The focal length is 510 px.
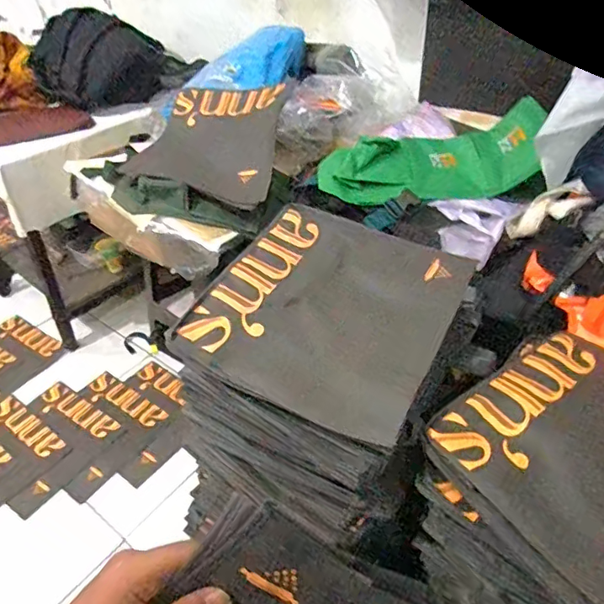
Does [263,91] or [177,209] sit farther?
[263,91]

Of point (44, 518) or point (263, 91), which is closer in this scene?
point (263, 91)

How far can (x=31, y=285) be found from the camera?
5.990 ft

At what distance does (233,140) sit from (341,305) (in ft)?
1.830

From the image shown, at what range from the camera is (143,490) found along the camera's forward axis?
1278mm

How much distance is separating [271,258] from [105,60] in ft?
3.815

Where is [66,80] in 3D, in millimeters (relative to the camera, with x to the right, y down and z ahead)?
(-679, -638, 1461)

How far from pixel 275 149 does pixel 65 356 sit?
1.053 meters

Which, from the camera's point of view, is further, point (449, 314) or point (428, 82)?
point (428, 82)

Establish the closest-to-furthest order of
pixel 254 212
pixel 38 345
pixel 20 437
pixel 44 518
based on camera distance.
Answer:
pixel 254 212
pixel 44 518
pixel 20 437
pixel 38 345

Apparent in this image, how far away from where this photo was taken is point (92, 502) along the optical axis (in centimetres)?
125.9

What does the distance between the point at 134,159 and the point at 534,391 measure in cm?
90.9

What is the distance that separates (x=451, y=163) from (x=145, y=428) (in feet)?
3.358

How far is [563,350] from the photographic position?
2.084 ft

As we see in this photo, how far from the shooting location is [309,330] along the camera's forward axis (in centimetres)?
59.0

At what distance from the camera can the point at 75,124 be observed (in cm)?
148.8

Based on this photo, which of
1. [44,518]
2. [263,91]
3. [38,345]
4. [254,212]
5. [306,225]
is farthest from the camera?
[38,345]

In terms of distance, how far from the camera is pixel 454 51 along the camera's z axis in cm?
111.1

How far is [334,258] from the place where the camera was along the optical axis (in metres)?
0.655

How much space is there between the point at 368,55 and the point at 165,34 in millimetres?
775

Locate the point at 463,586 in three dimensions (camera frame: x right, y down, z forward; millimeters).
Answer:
(187, 328, 585)

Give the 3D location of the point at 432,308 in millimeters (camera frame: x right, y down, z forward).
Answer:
(153, 7, 593)

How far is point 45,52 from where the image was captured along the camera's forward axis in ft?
4.791
